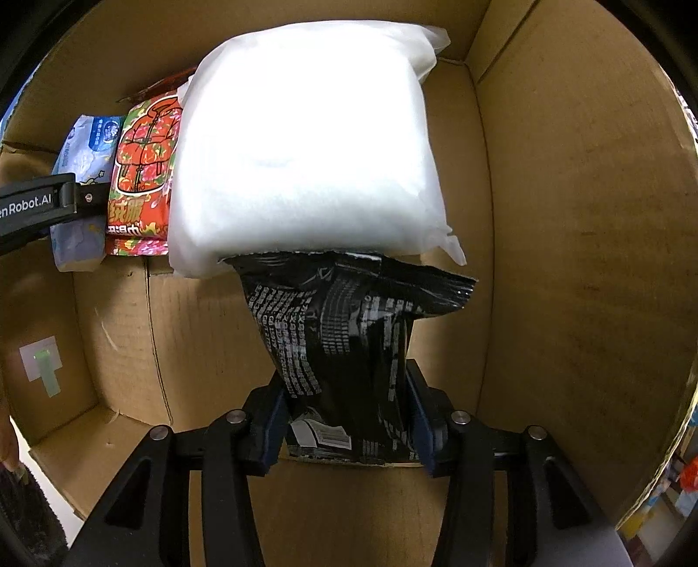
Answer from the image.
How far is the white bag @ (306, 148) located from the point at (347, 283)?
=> ~0.039 metres
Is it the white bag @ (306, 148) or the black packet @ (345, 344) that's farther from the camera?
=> the black packet
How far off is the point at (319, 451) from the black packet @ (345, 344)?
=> ~0.056 metres
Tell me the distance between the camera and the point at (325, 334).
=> ~0.078 metres
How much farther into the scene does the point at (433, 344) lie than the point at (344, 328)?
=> ~0.054 metres
